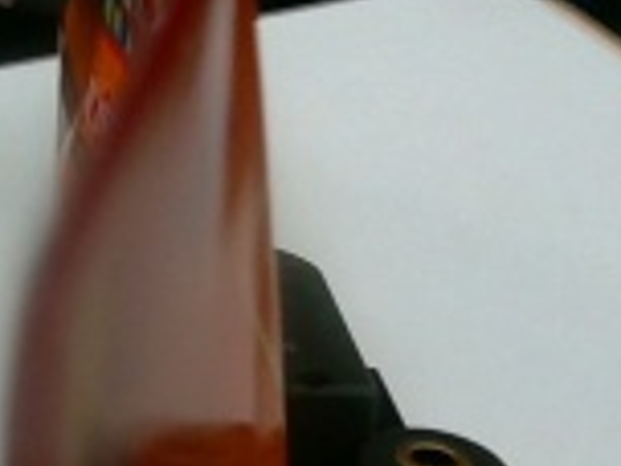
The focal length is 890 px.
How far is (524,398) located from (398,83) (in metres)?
0.24

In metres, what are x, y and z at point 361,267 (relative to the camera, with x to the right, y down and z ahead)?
(0.023, 0.017, 0.440)

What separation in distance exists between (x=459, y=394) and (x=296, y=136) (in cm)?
19.2

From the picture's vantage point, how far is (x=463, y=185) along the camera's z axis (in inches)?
19.59

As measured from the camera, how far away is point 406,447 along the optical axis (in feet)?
0.25

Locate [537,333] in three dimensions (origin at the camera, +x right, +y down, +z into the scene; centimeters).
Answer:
(9.8, 4.5, 41.9)

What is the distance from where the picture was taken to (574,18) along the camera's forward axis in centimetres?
65.1

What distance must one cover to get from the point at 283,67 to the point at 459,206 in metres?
0.16

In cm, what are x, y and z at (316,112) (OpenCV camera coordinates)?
(0.2, -7.1, 53.8)

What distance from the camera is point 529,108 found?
1.838 ft

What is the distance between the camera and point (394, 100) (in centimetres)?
55.5

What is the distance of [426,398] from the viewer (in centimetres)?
38.3

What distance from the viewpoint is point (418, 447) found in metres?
0.08

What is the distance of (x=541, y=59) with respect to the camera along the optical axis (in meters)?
0.61

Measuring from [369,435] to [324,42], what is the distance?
0.54 meters

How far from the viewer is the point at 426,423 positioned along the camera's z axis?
37.3 centimetres

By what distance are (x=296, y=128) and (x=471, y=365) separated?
0.19m

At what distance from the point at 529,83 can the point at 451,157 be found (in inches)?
3.88
